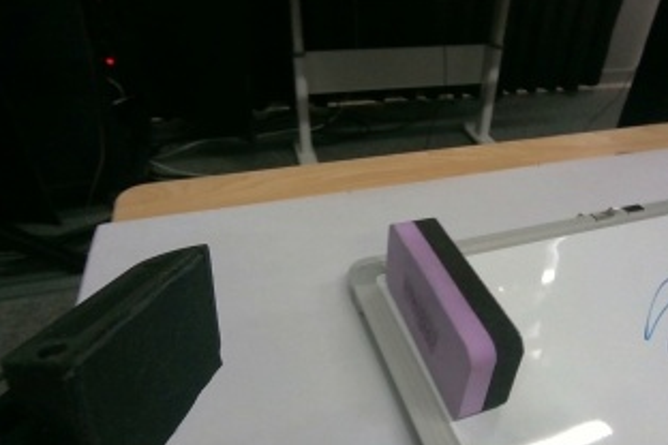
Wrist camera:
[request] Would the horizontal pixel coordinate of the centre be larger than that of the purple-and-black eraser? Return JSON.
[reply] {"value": "no"}
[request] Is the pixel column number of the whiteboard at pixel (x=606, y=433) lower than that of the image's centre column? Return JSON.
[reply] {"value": "no"}
